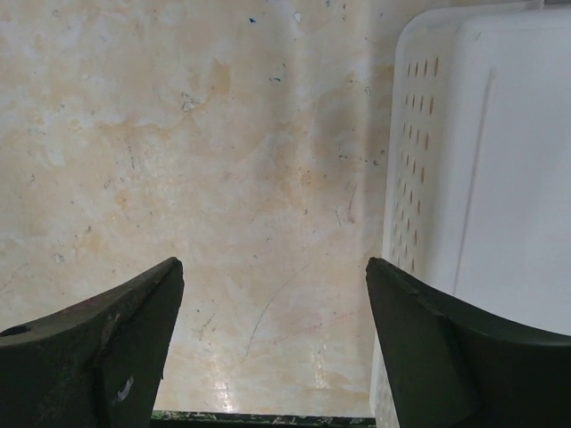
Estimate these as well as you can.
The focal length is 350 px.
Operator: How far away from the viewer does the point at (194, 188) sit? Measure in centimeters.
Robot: Estimated at 23.9 cm.
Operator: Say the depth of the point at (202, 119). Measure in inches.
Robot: 8.7 in from the camera.
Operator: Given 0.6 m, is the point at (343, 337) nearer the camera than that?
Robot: Yes.
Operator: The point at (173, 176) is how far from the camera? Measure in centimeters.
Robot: 23.8 cm, roughly.
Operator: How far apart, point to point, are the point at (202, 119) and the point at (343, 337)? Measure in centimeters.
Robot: About 18.6 cm apart.
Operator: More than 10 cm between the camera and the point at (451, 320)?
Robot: No.
